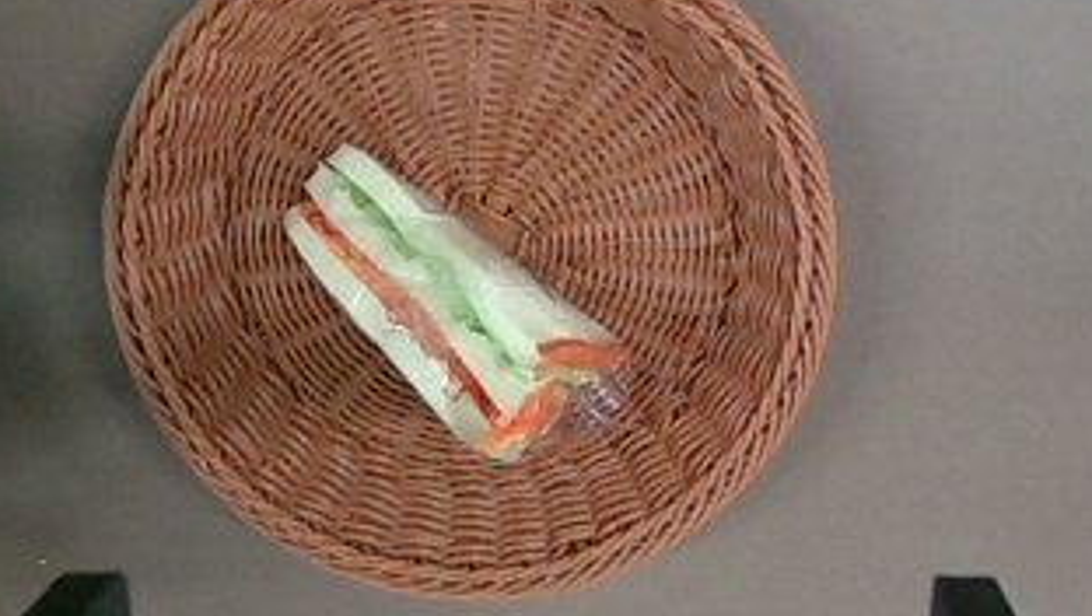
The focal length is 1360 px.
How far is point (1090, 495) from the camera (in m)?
0.626
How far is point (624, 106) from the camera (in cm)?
57.0
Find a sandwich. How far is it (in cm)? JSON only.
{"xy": [488, 344], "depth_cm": 48.9}
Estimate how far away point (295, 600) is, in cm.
63.1
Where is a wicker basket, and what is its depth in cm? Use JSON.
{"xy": [512, 47], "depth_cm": 56.6}
